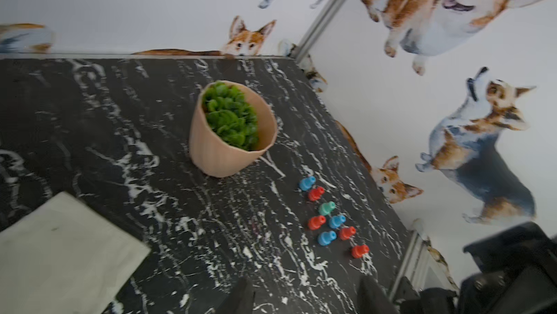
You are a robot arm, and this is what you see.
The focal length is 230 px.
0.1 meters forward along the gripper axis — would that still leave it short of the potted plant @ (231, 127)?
yes
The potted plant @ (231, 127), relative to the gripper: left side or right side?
left
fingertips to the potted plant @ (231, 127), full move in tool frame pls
left: 0.123 meters, down: 0.039 meters, forward: 0.287 meters
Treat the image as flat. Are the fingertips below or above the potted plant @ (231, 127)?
below
